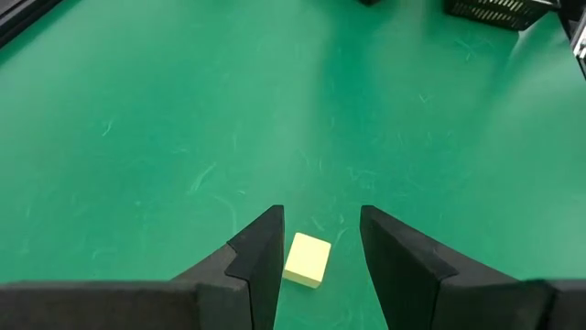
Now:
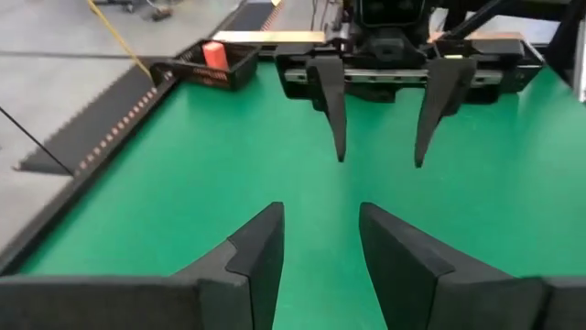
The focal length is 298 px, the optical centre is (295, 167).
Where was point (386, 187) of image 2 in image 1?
[365, 98]
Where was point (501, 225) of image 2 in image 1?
[465, 155]
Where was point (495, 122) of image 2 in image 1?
[488, 57]
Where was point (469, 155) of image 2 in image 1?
[454, 84]
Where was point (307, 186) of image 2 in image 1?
[281, 81]
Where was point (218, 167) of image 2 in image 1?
[184, 41]
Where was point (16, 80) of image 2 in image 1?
out of view
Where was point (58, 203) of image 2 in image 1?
out of view
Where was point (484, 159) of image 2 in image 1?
[467, 91]
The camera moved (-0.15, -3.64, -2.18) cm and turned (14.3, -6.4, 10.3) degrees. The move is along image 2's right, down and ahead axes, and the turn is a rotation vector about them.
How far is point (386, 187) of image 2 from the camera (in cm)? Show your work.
Same point in image 1: (365, 98)
Lens distortion: small
With the camera's turn undone = (365, 98) rotated by (-14.3, 6.4, -10.3) degrees = (391, 158)
Parallax in y = 158 - 187 = -29 px
Pixels from centre = 158 - 167 = -9 px
Depth = (focal length * move down - pixels from centre * move ahead) / parallax = (298 * (-3.64) - (-9) * (-2.18)) / (-29) = (-1084.72 - 19.62) / (-29) = -1104.34 / (-29) = 38.1 cm
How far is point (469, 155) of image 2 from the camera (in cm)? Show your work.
Same point in image 1: (454, 84)
Lens distortion: small
With the camera's turn undone = (454, 84) rotated by (-14.3, 6.4, -10.3) degrees = (479, 127)
Parallax in y = 127 - 155 = -28 px
Pixels from centre = 127 - 167 = -40 px
Depth = (focal length * move down - pixels from centre * move ahead) / parallax = (298 * (-3.64) - (-40) * (-2.18)) / (-28) = (-1084.72 - 87.2) / (-28) = -1171.92 / (-28) = 41.9 cm
